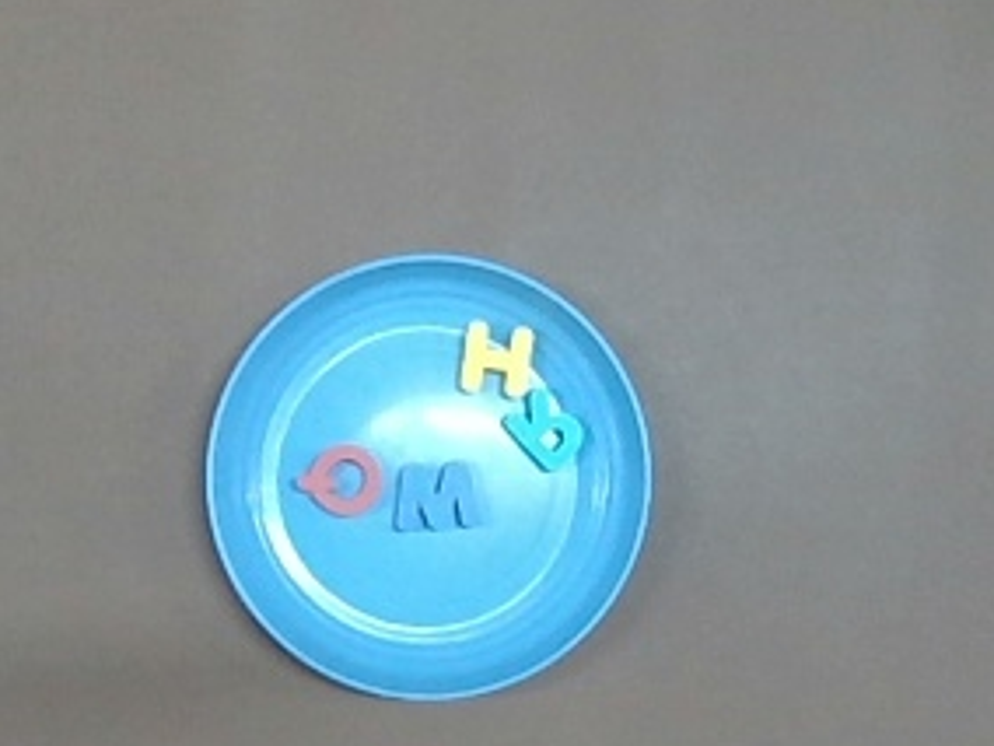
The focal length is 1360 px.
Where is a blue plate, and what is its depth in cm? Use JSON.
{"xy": [432, 467], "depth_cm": 62.4}
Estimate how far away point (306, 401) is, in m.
0.622
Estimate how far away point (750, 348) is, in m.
0.630
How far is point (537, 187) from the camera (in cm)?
62.6
